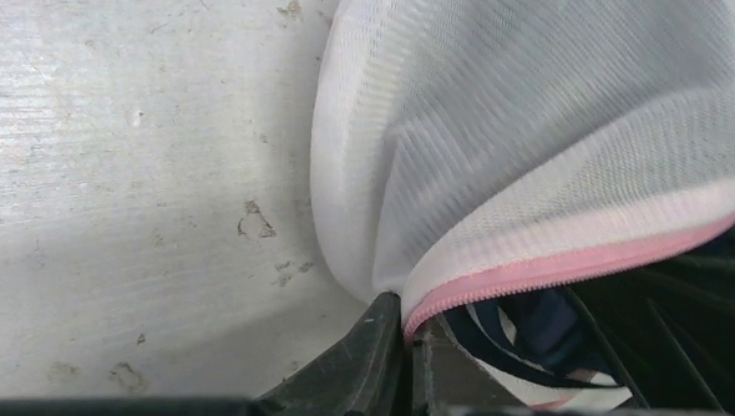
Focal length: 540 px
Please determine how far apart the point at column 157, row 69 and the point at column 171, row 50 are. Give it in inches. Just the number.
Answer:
0.3
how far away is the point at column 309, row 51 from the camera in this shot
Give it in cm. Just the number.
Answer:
19.4
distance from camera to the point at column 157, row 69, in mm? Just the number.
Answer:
169
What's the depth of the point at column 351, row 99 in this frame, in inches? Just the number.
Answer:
6.7
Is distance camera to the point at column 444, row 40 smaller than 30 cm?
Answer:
yes
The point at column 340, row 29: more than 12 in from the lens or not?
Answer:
no
